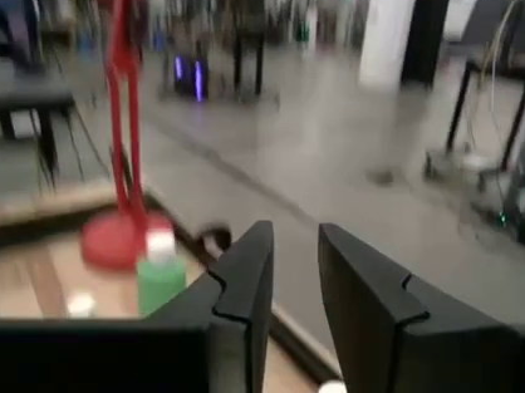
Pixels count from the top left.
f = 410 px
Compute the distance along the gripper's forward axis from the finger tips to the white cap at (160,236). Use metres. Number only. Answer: 0.260
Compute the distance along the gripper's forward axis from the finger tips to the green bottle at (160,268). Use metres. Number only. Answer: 0.242
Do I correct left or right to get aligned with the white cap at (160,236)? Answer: left
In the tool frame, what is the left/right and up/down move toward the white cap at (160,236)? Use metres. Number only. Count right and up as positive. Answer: (-0.110, -0.149)
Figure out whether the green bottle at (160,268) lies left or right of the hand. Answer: left
